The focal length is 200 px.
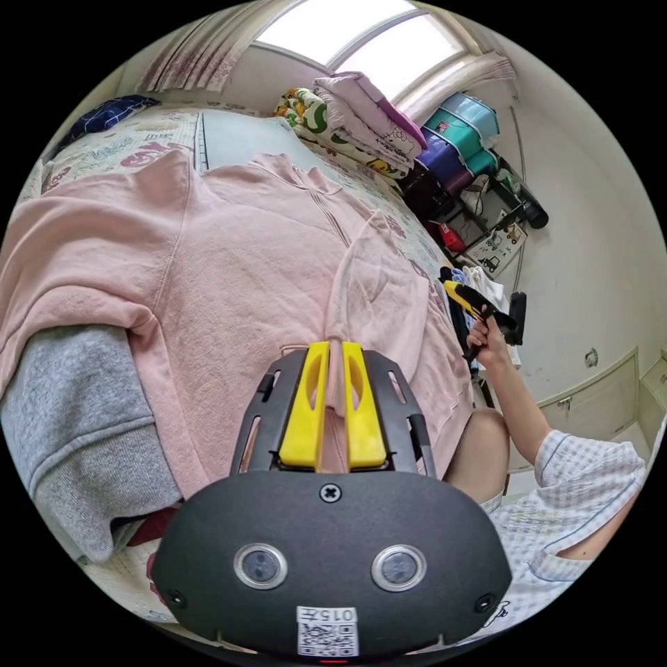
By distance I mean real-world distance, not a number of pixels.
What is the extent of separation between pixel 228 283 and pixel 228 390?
0.521ft

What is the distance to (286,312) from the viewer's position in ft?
1.030

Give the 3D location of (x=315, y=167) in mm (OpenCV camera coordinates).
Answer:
(-80, -683, 592)

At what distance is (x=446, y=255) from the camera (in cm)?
228.2

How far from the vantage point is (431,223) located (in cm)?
236.8

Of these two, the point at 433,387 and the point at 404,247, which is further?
the point at 404,247

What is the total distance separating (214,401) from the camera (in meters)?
0.207

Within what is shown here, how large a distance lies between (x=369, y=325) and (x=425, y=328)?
264mm

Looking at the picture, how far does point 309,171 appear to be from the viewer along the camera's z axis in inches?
23.62

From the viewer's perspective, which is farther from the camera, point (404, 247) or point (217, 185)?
point (404, 247)

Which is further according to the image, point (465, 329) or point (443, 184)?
point (443, 184)

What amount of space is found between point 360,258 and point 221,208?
36.6 cm

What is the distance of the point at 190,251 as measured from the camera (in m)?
0.237

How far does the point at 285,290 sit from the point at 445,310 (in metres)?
0.857

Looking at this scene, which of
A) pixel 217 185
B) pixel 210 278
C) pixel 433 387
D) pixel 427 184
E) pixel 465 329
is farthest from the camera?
pixel 427 184

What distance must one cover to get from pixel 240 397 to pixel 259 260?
0.237 metres

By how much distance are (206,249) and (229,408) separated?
24.7 centimetres

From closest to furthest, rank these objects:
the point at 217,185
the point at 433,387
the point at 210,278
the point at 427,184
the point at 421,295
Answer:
the point at 210,278 → the point at 217,185 → the point at 433,387 → the point at 421,295 → the point at 427,184

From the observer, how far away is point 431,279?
97.7cm

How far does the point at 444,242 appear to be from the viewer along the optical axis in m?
2.301

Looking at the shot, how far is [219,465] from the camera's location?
181 mm

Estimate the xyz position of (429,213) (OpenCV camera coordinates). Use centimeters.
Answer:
(138.4, -187.6, 234.1)

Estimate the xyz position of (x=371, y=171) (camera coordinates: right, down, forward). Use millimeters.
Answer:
(337, -1575, 1408)
